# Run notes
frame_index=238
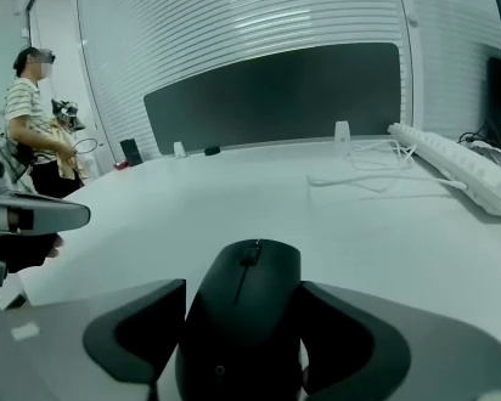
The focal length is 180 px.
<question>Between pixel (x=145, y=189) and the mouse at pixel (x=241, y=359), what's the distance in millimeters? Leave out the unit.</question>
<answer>429</answer>
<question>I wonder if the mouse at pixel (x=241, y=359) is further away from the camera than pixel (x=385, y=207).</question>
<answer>no</answer>
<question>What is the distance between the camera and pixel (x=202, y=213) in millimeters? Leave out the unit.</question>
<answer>259</answer>
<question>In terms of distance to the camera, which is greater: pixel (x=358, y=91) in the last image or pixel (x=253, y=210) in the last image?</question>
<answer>pixel (x=358, y=91) in the last image</answer>
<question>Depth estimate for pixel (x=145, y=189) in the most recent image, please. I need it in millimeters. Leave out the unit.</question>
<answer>404</answer>
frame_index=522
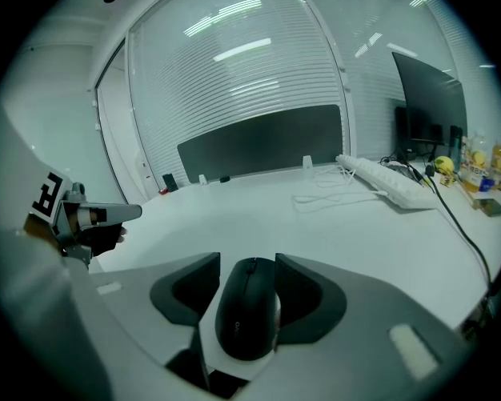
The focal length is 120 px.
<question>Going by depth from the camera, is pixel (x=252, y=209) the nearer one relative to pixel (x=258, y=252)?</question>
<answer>no</answer>
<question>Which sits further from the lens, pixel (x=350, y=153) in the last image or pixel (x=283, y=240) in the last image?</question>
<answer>pixel (x=350, y=153) in the last image</answer>
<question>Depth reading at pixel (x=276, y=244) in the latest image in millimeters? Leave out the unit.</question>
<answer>188</answer>
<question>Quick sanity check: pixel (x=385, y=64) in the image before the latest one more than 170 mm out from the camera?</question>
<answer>yes</answer>
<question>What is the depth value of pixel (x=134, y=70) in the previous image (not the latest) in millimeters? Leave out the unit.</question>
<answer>530</answer>
